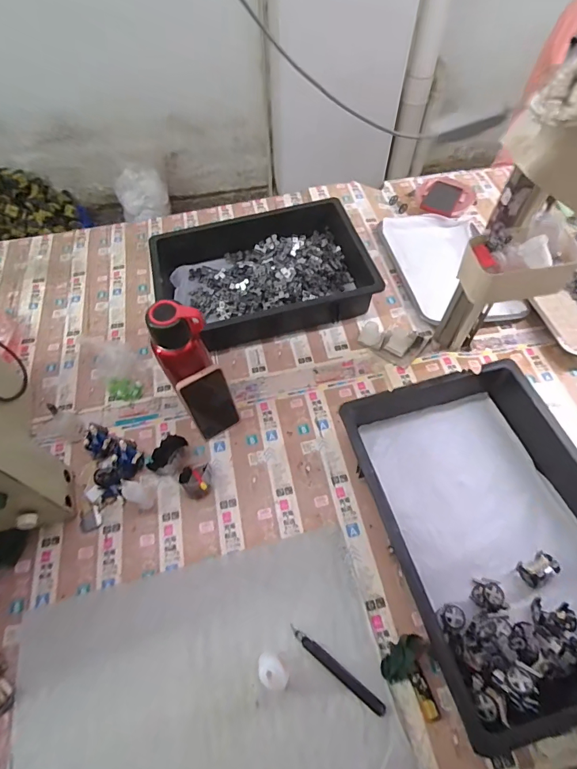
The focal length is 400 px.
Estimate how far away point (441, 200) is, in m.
1.045
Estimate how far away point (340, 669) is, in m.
0.526
